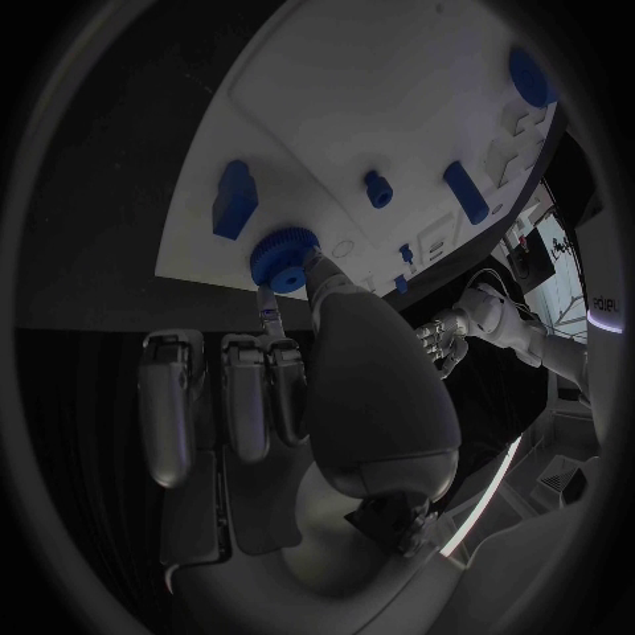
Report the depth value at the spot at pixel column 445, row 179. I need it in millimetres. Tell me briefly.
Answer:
It's about 94 millimetres away.
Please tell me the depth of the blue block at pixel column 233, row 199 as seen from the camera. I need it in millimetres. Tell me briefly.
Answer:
60 millimetres from the camera.
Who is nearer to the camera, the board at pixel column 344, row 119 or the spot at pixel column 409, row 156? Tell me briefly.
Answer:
Looks like the board at pixel column 344, row 119.
